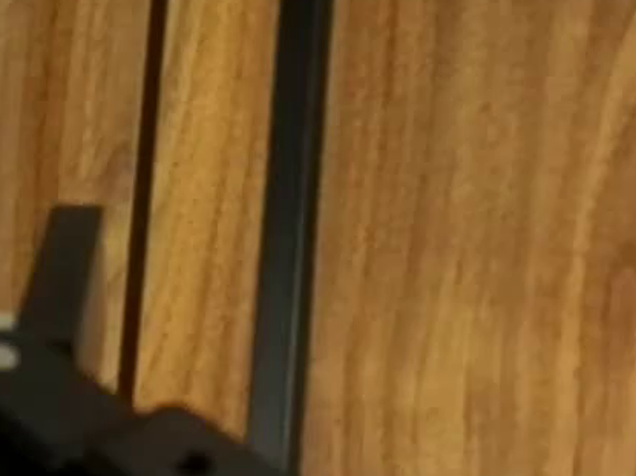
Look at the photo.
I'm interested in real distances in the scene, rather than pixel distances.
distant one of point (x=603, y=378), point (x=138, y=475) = point (x=603, y=378)
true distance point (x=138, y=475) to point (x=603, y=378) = 17 centimetres
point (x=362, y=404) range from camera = 26 centimetres
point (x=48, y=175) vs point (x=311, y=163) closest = point (x=311, y=163)
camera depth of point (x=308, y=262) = 25 centimetres
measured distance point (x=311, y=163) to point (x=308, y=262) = 2 centimetres
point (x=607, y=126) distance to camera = 24 centimetres
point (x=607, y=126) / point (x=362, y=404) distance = 8 centimetres
